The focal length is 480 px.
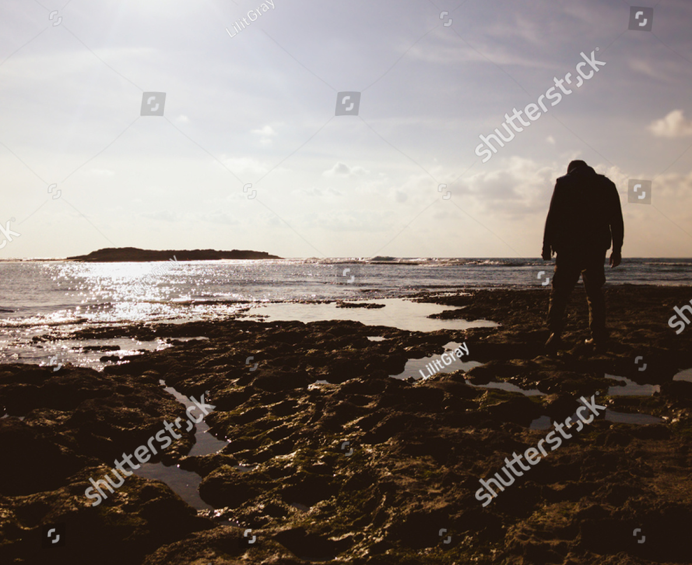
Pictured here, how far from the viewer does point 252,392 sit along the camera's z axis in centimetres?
853

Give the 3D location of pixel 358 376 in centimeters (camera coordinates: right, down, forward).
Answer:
(24, 193, 963)

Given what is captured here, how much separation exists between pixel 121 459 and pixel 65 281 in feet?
234

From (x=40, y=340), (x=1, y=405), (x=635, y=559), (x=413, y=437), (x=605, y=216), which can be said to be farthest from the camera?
(x=40, y=340)

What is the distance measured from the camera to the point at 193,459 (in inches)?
230

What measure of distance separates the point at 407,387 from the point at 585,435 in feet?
9.24

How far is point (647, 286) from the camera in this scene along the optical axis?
36383 millimetres

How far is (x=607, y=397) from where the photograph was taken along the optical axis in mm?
7251

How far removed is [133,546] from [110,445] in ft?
8.38

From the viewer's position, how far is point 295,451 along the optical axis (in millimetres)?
5947

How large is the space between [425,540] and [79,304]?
112 feet

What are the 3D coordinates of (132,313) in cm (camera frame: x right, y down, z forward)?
(-1202, 178, 2654)

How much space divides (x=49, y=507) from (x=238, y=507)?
6.03 ft

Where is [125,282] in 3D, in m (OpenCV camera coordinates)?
(-31.62, 0.12, 67.75)

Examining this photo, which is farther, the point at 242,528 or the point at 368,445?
the point at 368,445

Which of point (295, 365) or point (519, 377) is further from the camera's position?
point (295, 365)

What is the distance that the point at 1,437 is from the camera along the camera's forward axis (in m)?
5.48

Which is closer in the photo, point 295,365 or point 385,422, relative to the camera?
point 385,422

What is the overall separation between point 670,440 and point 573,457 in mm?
1466

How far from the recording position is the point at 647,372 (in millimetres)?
8682

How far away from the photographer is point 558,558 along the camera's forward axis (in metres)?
3.41

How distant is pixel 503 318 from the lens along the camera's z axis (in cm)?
1873

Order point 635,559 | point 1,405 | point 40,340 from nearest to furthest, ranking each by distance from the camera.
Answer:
point 635,559 < point 1,405 < point 40,340
